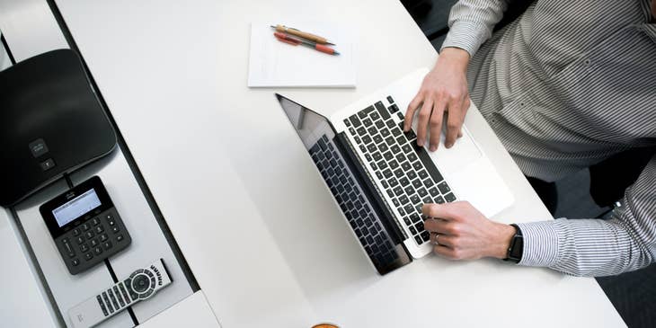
Operator: 200 mm: is the shirt cuff at <466, 36> wider than that?
Robot: No
Operator: length the notepad please
Robot: 205 mm
Operator: How long is the laptop keyboard at <398, 164> physically?
Robot: 265 mm
Operator: What would you say the width of the pen at <305, 43> is?
Robot: 9 mm
